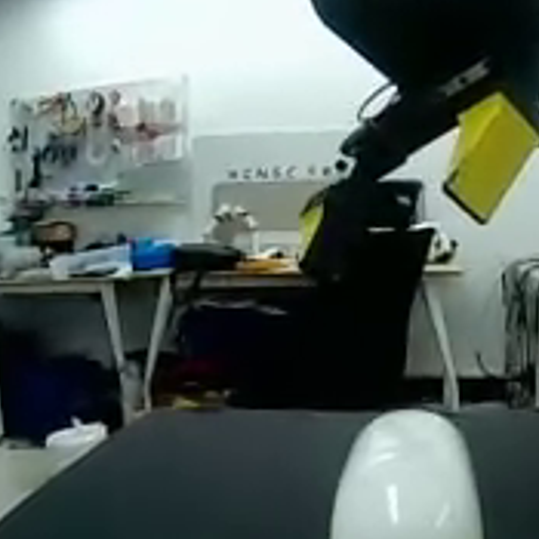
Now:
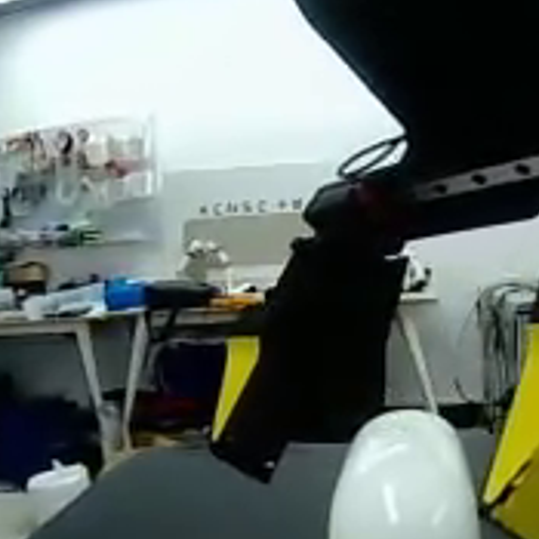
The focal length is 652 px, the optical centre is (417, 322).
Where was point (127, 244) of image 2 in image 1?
[156, 206]
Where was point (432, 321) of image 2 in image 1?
[456, 293]
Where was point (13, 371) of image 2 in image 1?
[38, 328]
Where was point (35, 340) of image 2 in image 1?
[60, 299]
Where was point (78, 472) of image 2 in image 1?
[97, 430]
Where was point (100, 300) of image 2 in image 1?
[126, 261]
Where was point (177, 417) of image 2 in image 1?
[198, 378]
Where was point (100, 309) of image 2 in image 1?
[125, 270]
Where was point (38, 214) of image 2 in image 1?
[68, 174]
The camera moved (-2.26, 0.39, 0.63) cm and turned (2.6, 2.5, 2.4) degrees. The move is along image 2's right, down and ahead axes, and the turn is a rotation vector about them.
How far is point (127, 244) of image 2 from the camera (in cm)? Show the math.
Match in image 1: (156, 206)
Lens distortion: too large to triangulate
Estimated depth ≈ 309.7 cm
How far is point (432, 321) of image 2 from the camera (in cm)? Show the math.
Match in image 1: (456, 293)
Lens distortion: small
Corrected for the turn = (456, 293) rotated by (-2.6, -2.5, -2.4) degrees = (427, 322)
Disparity in x = 427 - 432 = -5 px, too small to triangulate
Estimated depth ≈ 316.6 cm
